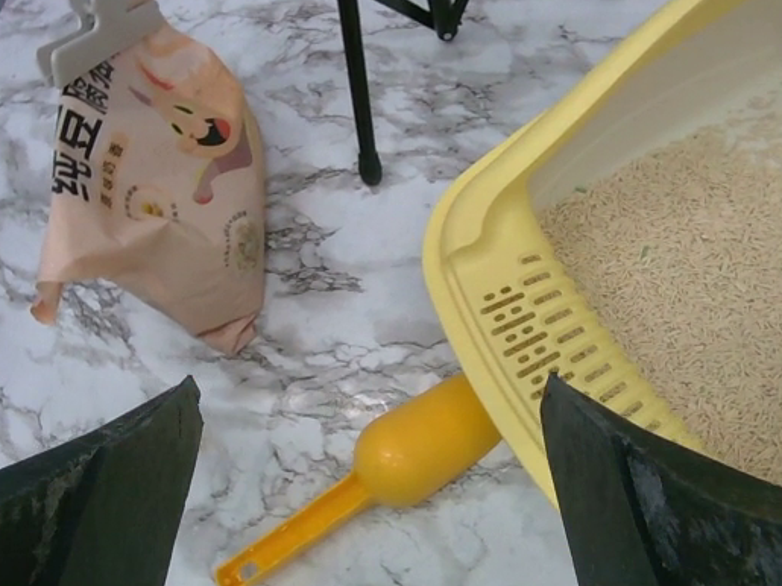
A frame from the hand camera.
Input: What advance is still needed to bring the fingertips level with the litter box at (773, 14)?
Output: 29.6 cm
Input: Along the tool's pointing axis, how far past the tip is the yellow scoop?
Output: 9.6 cm
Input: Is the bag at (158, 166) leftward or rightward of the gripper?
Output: left
